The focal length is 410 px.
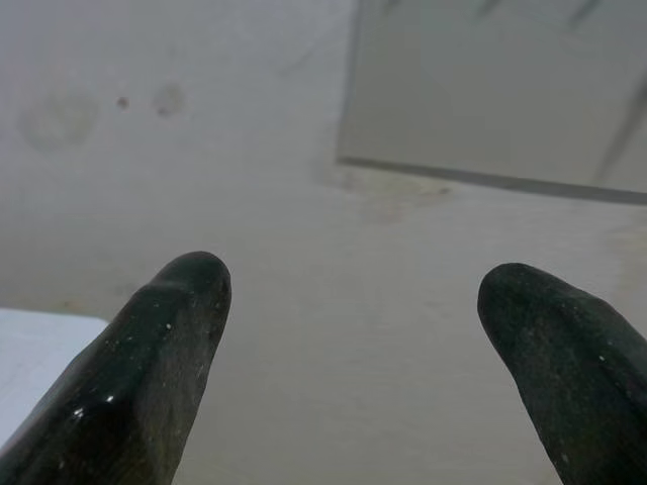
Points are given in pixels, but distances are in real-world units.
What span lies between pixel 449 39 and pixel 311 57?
10.3 centimetres

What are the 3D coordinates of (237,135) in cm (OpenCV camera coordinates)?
(-7.9, -8.7, 34.9)

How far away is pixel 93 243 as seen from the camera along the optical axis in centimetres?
41.1

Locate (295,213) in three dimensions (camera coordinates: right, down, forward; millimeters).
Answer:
(-31, -22, 371)

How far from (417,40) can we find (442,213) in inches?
5.52

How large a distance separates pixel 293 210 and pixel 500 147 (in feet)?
0.594

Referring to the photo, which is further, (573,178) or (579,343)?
(573,178)

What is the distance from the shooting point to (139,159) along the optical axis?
1.206 feet

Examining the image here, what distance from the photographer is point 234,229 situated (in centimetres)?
38.5

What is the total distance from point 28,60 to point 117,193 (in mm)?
127

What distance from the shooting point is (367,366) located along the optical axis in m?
0.432

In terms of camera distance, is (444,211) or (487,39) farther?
(444,211)

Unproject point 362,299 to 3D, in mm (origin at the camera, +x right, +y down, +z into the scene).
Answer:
(32, 60, 401)

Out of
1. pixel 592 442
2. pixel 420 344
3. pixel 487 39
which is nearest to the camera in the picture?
pixel 592 442

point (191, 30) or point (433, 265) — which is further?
point (433, 265)

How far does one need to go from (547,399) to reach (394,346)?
35.3cm

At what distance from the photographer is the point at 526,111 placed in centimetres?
31.5

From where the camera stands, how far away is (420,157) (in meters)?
0.338

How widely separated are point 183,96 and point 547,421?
345mm

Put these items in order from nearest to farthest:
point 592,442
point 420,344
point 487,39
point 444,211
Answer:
1. point 592,442
2. point 487,39
3. point 444,211
4. point 420,344

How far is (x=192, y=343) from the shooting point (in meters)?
0.076

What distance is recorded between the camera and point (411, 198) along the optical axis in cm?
35.5

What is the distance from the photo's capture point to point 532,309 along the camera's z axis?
8.1 centimetres
